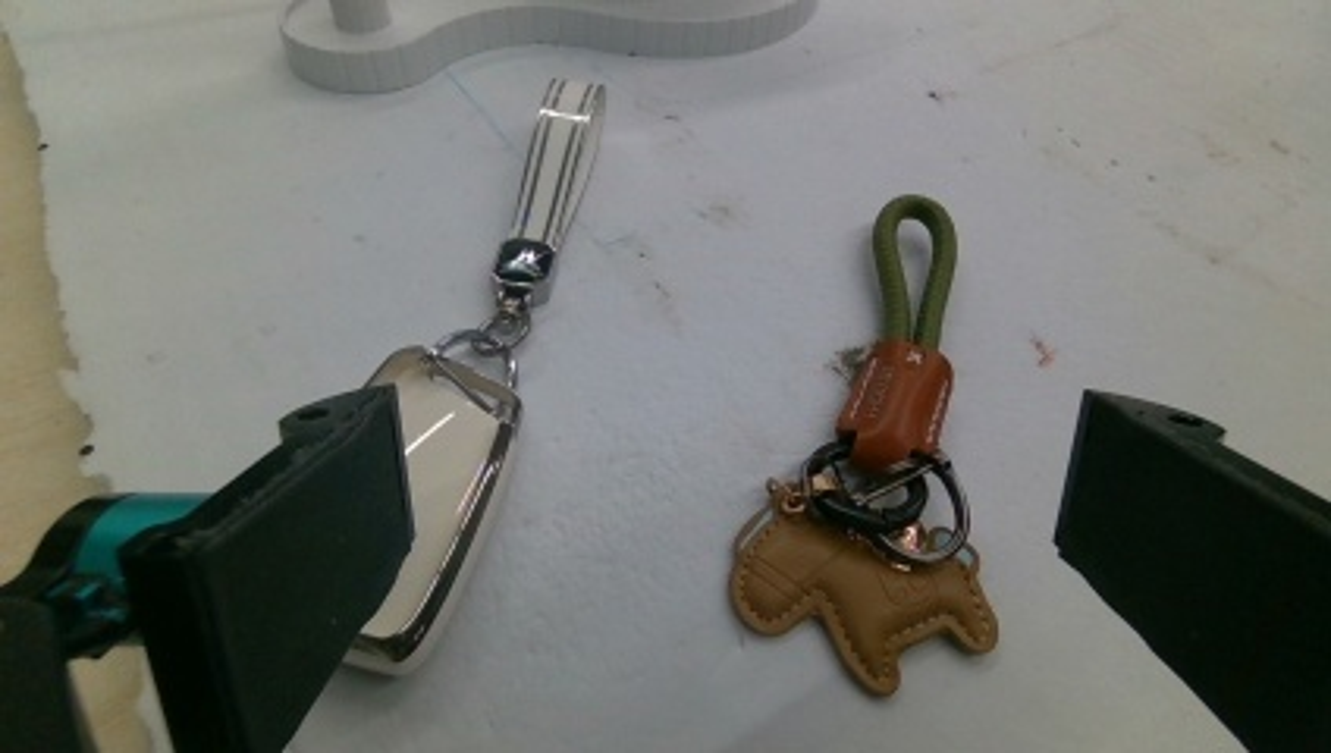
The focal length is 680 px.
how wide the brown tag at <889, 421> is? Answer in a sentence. Measured across, the brown tag at <889, 421> comes to 22 millimeters.
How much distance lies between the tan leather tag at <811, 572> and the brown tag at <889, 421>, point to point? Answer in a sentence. distance from the tan leather tag at <811, 572> to the brown tag at <889, 421> is roughly 41 millimeters
